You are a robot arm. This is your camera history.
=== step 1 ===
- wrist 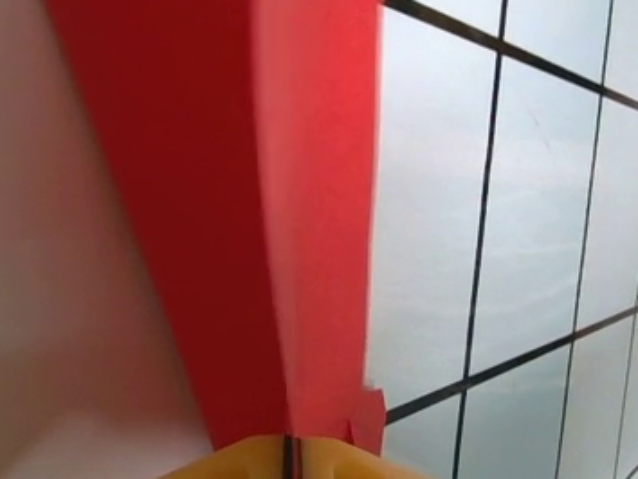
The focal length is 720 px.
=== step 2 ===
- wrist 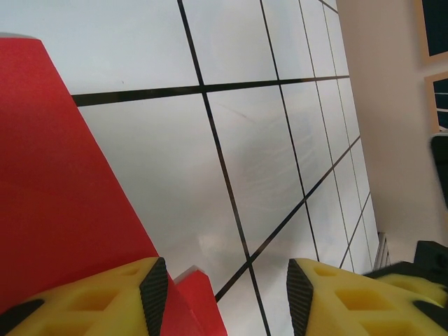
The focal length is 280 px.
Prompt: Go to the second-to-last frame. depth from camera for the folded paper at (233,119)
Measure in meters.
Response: around 0.113 m

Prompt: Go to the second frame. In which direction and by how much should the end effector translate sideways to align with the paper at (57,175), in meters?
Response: left: 0.049 m

